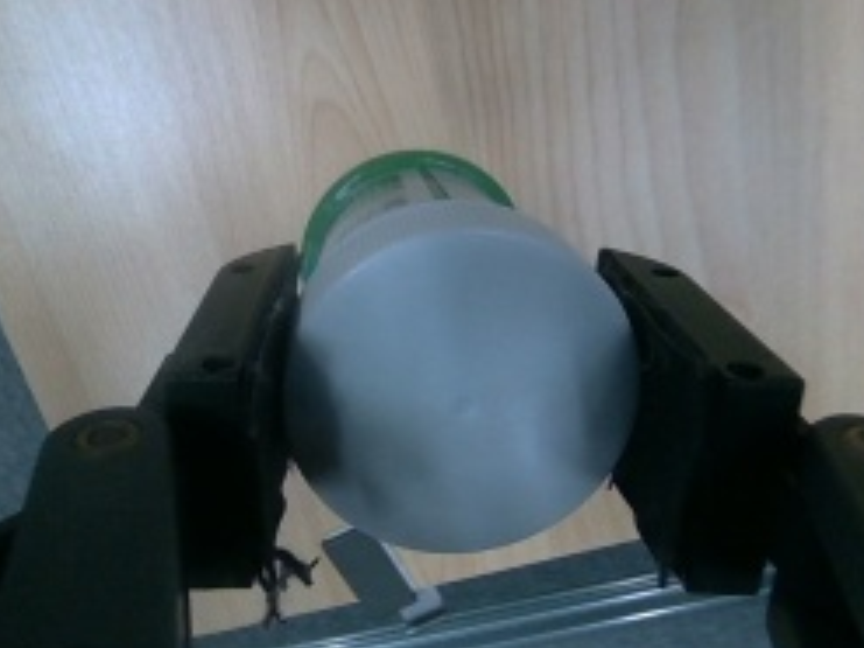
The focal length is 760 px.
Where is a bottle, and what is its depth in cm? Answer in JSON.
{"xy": [459, 404], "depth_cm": 7.7}
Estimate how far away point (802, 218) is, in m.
0.261
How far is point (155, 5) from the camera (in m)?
0.225
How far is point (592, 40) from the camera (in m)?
0.235
